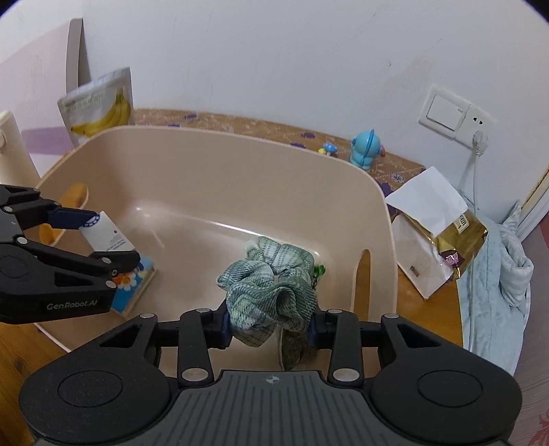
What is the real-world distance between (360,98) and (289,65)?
143 millimetres

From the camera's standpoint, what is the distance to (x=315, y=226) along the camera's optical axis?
0.870 ft

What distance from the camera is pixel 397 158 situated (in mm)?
458

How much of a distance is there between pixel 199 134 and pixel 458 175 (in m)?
0.54

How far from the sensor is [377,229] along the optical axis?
180 millimetres

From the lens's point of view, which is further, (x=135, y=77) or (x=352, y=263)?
(x=135, y=77)

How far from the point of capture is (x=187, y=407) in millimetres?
44

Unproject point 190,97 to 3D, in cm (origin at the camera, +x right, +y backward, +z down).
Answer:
(-17.9, -47.2, -31.0)

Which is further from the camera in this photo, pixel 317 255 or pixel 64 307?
pixel 317 255

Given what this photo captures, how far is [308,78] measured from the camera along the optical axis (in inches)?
15.66

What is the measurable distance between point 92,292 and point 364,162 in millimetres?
415

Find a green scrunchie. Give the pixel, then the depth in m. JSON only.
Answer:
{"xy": [271, 292], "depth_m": 0.113}

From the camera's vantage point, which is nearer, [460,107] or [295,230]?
[295,230]

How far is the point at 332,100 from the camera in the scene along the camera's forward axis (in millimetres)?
421

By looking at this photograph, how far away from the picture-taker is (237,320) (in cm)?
10.6

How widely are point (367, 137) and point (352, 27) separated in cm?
20.3

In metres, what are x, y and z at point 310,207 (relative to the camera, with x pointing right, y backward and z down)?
(0.037, -0.251, -0.034)

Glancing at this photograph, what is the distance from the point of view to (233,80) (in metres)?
0.43
